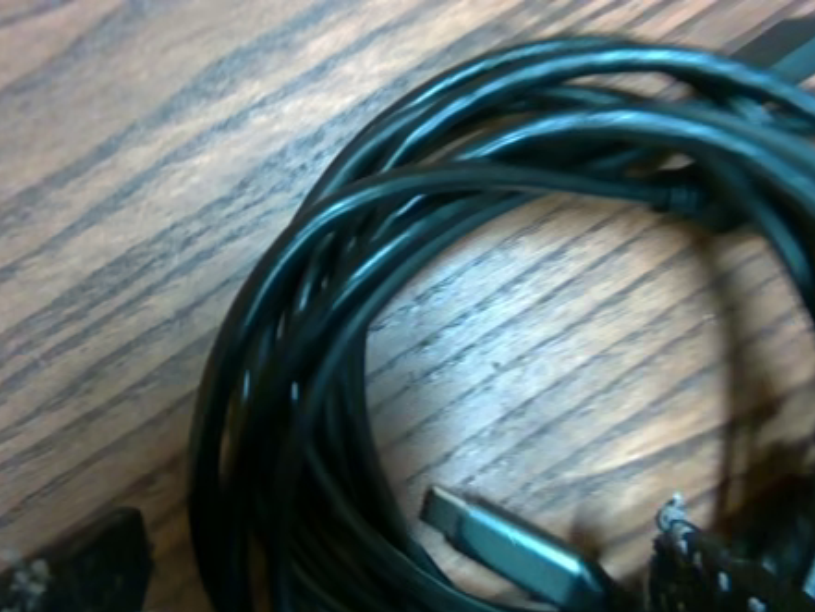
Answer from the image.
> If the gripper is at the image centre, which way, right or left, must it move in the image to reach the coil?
Right
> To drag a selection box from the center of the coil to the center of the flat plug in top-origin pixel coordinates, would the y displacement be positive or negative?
Positive
